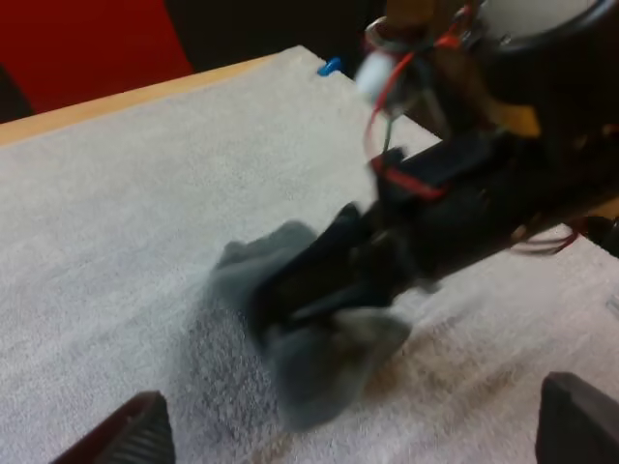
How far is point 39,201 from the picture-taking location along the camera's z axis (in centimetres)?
54.4

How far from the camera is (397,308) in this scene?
537 millimetres

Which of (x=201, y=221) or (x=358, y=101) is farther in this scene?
(x=358, y=101)

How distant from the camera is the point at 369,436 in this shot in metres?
0.45

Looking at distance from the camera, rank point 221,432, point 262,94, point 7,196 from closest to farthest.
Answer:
point 221,432 < point 7,196 < point 262,94

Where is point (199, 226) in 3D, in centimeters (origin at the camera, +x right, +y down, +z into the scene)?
(-11.7, -1.5, 56.0)

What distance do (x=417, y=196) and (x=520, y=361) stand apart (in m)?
0.31

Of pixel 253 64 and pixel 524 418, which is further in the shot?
pixel 253 64

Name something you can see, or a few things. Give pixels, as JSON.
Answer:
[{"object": "crumpled towel", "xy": [325, 371]}]

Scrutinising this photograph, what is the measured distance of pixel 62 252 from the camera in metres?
0.51

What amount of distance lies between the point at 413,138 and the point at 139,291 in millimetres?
395

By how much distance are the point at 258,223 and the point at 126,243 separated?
12.4cm

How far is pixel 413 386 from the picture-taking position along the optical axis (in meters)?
0.48

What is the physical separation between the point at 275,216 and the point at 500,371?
25.7 cm

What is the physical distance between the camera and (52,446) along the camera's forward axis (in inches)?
15.63

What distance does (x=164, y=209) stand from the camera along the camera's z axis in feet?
1.86

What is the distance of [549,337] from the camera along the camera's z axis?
54.9cm

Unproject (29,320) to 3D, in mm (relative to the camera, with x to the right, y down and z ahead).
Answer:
(-227, 60, 459)
